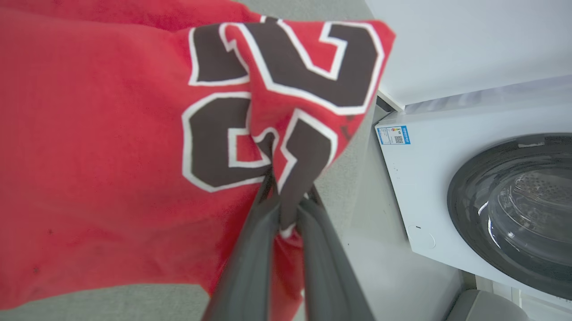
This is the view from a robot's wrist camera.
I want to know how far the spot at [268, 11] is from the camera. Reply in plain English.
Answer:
The spot at [268, 11] sits about 7.6 in away.
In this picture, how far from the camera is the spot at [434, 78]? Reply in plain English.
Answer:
Roughly 23.7 in.
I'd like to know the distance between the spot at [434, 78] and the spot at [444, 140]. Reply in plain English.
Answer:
It's about 7.0 in.
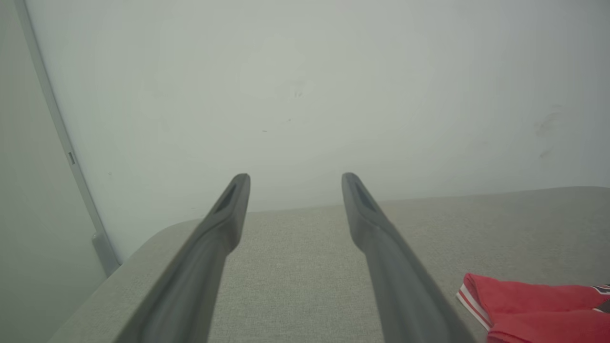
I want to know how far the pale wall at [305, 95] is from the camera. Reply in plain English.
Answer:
The pale wall at [305, 95] sits about 25.2 in away.
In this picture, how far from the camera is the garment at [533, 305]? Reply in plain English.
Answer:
Roughly 9.4 in.
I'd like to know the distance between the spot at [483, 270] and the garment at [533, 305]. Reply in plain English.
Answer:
It's about 2.6 in.
